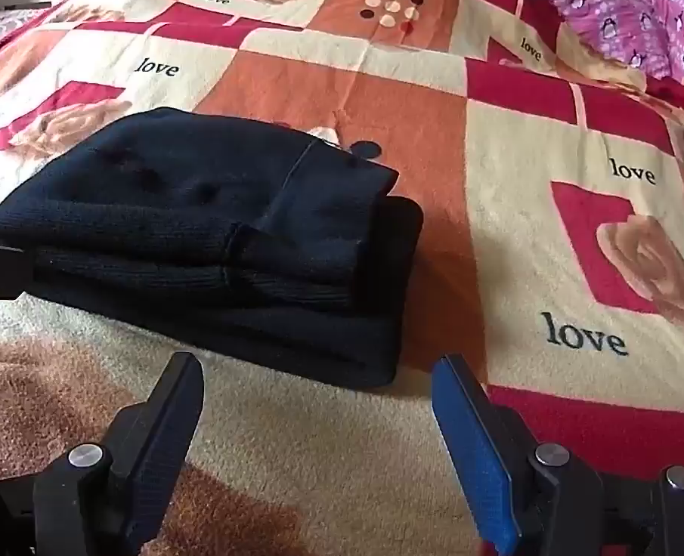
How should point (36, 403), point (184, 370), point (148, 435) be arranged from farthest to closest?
point (36, 403) > point (184, 370) > point (148, 435)

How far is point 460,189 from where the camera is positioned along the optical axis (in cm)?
35.2

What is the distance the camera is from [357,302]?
188 millimetres

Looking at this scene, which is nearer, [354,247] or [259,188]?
[354,247]

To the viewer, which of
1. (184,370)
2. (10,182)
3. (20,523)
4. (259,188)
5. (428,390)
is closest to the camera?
(20,523)

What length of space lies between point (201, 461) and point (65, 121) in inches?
14.37

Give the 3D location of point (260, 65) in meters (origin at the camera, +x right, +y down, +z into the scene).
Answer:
(-0.084, -0.223, 0.449)

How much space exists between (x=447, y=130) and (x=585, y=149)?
150mm

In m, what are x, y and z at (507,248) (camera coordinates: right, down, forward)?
(0.110, -0.018, 0.297)

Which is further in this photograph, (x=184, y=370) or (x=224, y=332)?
(x=224, y=332)

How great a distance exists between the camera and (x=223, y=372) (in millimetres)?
191

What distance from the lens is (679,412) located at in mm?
196

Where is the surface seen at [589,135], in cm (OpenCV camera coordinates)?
(26.4, -14.4, 42.6)

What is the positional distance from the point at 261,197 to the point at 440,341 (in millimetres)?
114

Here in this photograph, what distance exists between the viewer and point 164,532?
0.431ft

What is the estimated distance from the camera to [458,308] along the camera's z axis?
247 mm

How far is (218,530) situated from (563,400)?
164mm

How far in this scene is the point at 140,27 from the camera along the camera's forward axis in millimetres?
485

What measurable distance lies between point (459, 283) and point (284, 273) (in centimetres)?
12.1

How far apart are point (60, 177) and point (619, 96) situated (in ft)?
1.888

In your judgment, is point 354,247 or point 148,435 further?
point 354,247

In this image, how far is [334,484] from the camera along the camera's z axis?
0.159 metres

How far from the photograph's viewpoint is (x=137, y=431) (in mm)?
83
